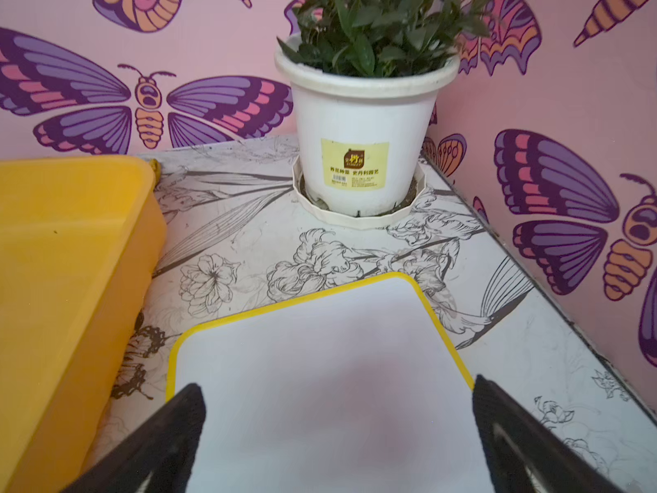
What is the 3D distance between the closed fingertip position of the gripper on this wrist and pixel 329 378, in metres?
0.120

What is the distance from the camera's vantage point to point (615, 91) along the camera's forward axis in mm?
208

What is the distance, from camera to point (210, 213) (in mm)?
326

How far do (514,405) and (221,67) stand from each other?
444 mm

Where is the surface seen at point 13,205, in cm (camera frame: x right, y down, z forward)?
(-31.6, -3.9, 28.9)

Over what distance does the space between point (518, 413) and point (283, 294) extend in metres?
0.203

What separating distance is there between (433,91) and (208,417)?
28.7 centimetres

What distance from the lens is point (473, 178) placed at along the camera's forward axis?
1.260 feet

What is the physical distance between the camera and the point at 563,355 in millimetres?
215

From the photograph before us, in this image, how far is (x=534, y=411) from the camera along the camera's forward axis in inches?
7.53

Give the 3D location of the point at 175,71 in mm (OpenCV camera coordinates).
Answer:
(-198, -213, 365)

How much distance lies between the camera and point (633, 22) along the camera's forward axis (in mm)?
190

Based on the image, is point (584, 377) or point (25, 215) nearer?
point (584, 377)

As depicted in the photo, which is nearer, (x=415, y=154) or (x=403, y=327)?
(x=403, y=327)

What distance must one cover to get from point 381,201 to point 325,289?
108 millimetres

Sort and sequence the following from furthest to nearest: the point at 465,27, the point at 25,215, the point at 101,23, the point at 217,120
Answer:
the point at 217,120 → the point at 101,23 → the point at 25,215 → the point at 465,27

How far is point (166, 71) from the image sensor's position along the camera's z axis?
36.2 cm

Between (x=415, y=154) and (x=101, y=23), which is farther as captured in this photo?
(x=101, y=23)

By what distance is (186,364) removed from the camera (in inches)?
8.46

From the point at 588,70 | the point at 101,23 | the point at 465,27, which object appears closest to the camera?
the point at 465,27

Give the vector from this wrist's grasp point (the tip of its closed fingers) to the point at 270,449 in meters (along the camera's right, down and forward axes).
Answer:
(-0.041, 0.072, 0.086)

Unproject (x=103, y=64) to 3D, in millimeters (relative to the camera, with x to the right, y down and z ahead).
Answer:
(-273, -206, 343)

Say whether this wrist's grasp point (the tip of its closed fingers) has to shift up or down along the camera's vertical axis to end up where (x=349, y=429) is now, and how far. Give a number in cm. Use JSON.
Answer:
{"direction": "down", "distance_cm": 6.5}

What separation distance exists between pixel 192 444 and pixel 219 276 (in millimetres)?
191

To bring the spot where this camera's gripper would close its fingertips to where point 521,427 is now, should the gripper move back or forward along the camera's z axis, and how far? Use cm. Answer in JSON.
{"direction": "back", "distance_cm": 2.4}

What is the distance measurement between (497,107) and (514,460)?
13.97 inches

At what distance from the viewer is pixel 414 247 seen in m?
0.290
